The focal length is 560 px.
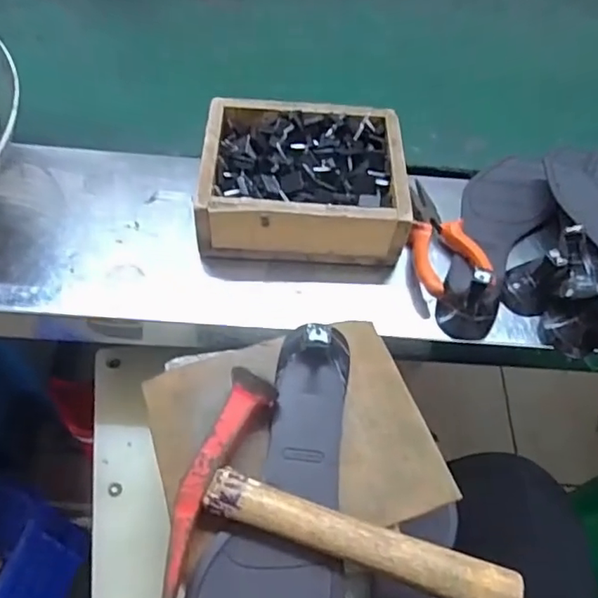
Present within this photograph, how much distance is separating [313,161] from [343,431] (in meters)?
0.248

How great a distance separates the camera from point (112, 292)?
480 millimetres

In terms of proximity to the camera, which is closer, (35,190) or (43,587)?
(35,190)

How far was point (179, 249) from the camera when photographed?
514mm

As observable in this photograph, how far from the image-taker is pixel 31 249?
1.634 feet

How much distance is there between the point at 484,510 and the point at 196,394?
0.290 m

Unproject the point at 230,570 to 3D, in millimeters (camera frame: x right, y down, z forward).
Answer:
(-40, 161, 333)

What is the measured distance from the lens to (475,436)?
1.187 metres

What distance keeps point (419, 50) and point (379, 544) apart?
0.726m

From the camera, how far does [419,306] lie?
0.500m

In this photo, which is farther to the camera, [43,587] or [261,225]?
[43,587]

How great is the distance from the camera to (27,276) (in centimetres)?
48.5

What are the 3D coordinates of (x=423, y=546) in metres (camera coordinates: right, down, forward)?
(0.074, 0.147, 0.334)

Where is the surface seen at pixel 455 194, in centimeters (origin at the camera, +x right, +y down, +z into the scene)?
(16.0, -10.7, 57.5)

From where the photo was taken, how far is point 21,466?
108.3cm

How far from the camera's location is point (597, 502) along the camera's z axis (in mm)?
674

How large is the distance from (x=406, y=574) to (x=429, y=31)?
76.5cm

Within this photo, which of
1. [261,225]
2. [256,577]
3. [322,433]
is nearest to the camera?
[256,577]

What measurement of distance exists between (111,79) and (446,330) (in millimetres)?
579

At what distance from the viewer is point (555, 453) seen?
1325 mm

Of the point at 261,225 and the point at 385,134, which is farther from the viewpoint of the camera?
the point at 385,134

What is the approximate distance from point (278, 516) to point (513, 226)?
1.184 ft

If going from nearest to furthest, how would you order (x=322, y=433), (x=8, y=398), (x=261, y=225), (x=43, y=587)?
(x=322, y=433), (x=261, y=225), (x=43, y=587), (x=8, y=398)
